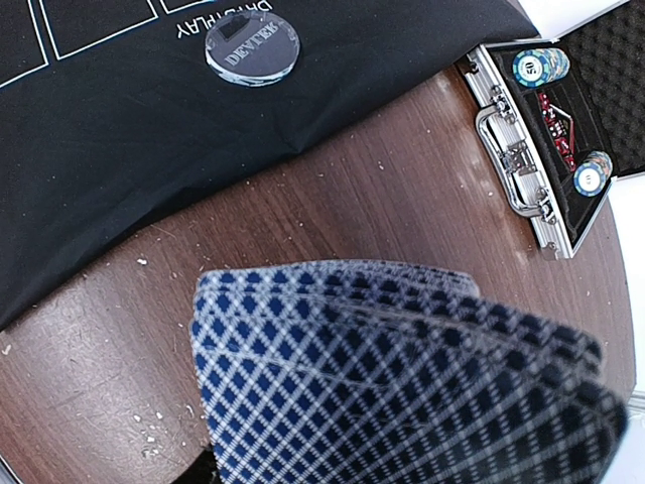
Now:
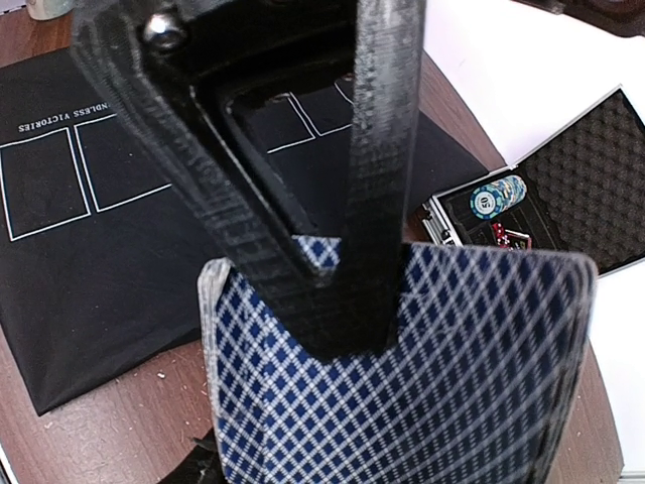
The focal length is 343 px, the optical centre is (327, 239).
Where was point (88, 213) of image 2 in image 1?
[45, 63]
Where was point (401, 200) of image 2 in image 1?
moved
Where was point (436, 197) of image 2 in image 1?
[485, 47]
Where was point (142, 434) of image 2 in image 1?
[122, 346]
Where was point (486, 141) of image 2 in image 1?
[521, 13]
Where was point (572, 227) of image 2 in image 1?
[616, 115]
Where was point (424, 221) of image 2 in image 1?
[468, 75]
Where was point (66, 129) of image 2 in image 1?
out of view
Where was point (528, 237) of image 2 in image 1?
[570, 118]
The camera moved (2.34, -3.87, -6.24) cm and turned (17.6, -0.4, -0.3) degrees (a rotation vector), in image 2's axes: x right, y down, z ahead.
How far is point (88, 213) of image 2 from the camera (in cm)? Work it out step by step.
Match in image 1: (45, 63)
Lens distortion: too large to triangulate
Estimated depth: about 22.6 cm
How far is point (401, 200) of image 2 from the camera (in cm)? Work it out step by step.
Match in image 1: it moved, so can't triangulate
Estimated depth: about 5.4 cm
